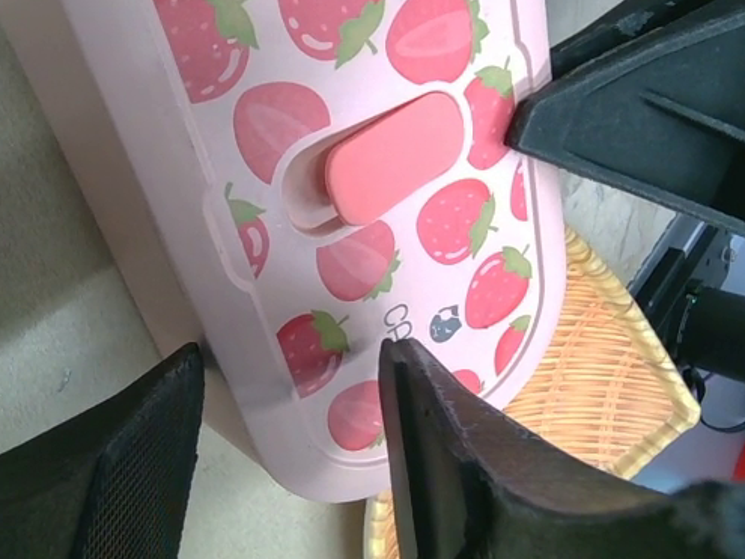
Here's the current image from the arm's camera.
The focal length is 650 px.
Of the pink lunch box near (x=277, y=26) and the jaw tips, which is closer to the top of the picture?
The pink lunch box near (x=277, y=26) is closer to the top edge than the jaw tips.
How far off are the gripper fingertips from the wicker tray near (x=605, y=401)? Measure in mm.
About 267 millimetres.
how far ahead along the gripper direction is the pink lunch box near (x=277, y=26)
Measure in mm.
27 millimetres or so.
